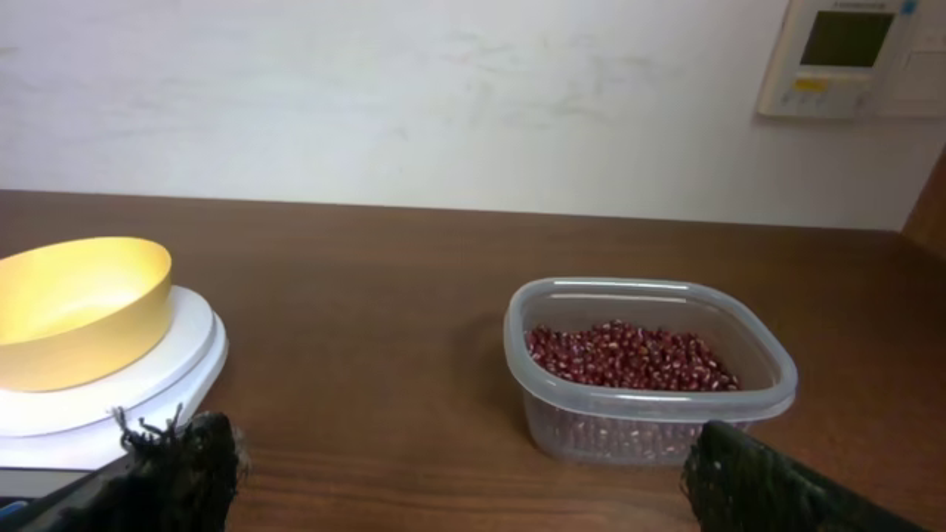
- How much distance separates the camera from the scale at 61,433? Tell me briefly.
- About 266 millimetres.
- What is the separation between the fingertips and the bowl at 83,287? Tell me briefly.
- Distance is 366 millimetres.
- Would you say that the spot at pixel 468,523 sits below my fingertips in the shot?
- Yes.
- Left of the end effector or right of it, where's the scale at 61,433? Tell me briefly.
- Confirmed: left.
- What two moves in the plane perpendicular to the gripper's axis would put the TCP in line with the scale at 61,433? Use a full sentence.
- The gripper should go 229 millimetres to the left and 126 millimetres down.
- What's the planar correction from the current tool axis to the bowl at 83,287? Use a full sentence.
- The gripper should go 275 millimetres to the left and 83 millimetres down.
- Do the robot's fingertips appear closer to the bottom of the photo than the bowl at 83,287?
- Yes.
